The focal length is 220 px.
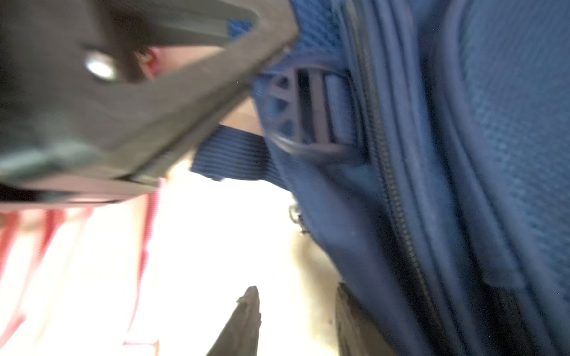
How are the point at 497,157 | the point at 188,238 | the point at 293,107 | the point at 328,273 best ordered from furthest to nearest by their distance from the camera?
the point at 188,238 > the point at 328,273 > the point at 293,107 > the point at 497,157

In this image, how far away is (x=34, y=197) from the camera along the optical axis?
0.235 ft

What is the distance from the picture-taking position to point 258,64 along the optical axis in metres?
0.083

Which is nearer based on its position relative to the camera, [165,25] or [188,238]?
[165,25]

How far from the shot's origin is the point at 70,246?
0.438 feet

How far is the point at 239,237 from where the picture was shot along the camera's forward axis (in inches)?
5.54

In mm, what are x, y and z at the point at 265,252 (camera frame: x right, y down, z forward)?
(-12, 43, 134)

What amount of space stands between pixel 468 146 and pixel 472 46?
0.028 metres

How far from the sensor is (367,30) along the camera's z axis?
7.5 centimetres

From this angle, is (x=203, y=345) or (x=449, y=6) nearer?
(x=449, y=6)

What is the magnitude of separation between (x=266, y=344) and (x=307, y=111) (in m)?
0.121

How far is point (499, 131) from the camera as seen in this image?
0.060 meters

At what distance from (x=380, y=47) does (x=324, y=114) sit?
0.089ft

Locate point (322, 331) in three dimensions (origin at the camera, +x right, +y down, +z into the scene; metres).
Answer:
(0.020, 0.077, 0.117)

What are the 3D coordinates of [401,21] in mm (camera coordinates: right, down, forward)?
(38, -48, 71)

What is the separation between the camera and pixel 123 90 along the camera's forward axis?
0.063m

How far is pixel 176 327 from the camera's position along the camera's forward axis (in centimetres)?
14.2

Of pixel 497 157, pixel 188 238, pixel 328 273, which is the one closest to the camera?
pixel 497 157

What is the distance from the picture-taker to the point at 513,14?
0.213 ft

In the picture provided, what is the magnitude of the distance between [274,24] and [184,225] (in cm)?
12.8

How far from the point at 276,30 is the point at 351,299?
103 millimetres

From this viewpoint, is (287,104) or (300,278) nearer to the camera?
(287,104)

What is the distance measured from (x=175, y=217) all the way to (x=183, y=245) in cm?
2.0
